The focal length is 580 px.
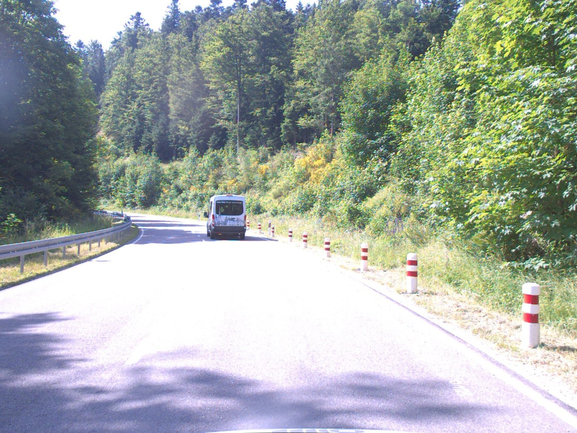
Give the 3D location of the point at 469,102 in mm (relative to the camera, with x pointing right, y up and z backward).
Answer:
(7216, 4320, -23186)

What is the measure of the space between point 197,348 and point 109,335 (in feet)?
4.61

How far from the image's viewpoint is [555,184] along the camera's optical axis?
406 inches

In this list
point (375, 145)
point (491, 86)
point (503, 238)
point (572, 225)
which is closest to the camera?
point (572, 225)

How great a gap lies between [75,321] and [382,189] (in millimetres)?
25088

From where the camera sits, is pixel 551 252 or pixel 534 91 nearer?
pixel 534 91

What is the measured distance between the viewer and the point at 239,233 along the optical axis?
32569mm

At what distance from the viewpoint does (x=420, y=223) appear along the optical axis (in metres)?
21.5

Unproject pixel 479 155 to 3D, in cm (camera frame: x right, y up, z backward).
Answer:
(373, 113, -1139)

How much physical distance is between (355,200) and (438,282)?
20.0 m

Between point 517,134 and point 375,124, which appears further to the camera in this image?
point 375,124

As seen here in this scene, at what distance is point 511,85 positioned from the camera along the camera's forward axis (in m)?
11.9

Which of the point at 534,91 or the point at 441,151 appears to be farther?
the point at 441,151

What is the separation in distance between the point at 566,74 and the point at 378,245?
1180cm

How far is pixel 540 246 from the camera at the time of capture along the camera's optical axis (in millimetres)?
11267

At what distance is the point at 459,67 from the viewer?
38.8 feet

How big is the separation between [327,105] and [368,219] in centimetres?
5014

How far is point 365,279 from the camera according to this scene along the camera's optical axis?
14.1 meters

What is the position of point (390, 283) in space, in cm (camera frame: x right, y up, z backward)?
(223, -140, -1278)

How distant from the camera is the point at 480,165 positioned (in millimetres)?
10295

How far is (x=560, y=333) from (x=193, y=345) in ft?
16.5

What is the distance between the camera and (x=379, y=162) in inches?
1434

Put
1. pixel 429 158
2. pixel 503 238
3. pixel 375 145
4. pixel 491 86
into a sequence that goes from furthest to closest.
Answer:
pixel 375 145, pixel 429 158, pixel 503 238, pixel 491 86
